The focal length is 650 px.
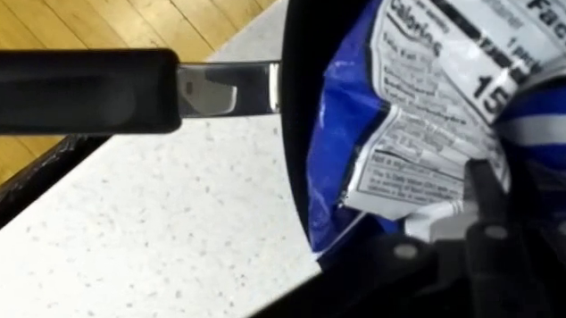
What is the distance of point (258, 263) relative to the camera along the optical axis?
0.992ft

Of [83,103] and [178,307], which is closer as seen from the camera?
[83,103]

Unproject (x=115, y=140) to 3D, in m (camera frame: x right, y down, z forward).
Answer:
(-0.070, -0.008, 0.290)

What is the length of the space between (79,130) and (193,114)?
0.106ft

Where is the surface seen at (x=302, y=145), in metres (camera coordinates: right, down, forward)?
(0.006, -0.004, 0.210)

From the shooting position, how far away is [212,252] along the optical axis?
304mm

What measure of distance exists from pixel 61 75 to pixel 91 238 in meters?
0.134

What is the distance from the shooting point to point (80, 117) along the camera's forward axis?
0.198 meters

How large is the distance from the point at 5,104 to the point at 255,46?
97 mm

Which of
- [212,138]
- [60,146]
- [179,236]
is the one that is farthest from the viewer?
[60,146]

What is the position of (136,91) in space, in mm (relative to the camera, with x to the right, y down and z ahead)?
(-42, -20, 197)

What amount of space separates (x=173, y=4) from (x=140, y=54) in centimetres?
99.9

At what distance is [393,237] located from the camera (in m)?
0.125

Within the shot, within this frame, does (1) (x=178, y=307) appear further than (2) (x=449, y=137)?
Yes

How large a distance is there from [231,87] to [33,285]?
0.176 m

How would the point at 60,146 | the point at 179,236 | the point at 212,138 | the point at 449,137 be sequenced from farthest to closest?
the point at 60,146 → the point at 179,236 → the point at 212,138 → the point at 449,137

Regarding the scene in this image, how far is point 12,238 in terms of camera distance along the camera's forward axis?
1.044ft

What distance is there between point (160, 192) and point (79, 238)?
0.152 feet

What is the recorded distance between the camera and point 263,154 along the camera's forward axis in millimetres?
281

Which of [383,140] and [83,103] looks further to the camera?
[83,103]

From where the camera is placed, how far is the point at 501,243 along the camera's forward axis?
4.45 inches

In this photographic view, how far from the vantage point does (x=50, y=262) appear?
320 millimetres

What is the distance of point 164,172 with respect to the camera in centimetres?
29.2
